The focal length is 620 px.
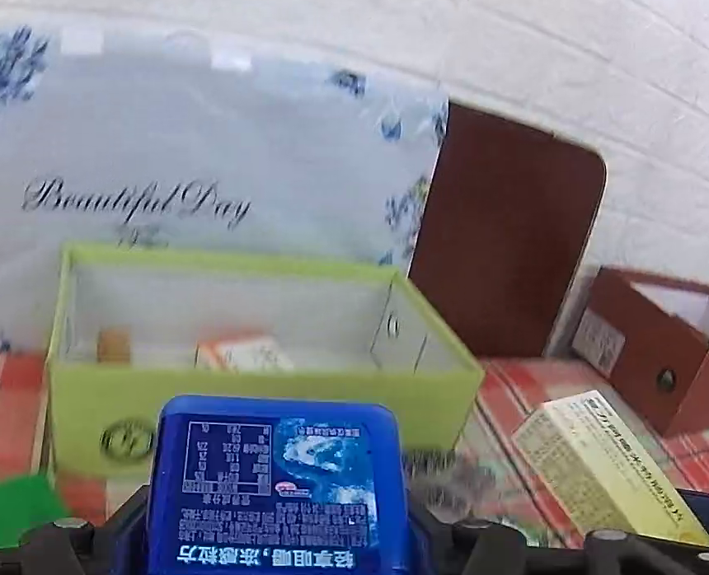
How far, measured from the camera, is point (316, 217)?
49.7 cm

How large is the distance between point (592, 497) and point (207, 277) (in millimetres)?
347

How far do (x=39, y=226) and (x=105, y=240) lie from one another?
0.053m

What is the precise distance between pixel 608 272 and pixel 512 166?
0.200 metres

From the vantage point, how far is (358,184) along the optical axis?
49.8cm

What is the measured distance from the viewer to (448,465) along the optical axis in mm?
396

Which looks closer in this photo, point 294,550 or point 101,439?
point 294,550

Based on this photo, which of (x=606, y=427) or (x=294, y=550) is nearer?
(x=294, y=550)

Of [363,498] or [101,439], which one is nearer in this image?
[363,498]

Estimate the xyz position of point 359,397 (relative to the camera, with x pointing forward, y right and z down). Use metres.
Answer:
(0.376, 0.004, 0.068)

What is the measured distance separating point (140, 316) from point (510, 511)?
32.7 centimetres

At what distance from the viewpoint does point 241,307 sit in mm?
495

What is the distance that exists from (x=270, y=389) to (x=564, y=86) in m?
0.423

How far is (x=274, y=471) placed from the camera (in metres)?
0.120

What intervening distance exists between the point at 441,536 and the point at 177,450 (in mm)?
56

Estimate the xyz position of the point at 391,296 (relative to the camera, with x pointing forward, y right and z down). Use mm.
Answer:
(536, 32, 7)

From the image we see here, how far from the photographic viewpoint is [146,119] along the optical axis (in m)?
0.411

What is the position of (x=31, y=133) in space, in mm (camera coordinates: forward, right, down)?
(379, -222, -114)

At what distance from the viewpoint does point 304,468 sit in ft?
0.399

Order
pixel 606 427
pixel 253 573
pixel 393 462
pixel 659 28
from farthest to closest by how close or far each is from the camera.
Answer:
pixel 659 28, pixel 606 427, pixel 393 462, pixel 253 573

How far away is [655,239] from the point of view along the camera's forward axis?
71.1 centimetres

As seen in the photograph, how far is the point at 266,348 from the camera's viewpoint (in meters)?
0.497

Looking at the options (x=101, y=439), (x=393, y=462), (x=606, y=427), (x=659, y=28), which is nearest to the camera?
(x=393, y=462)
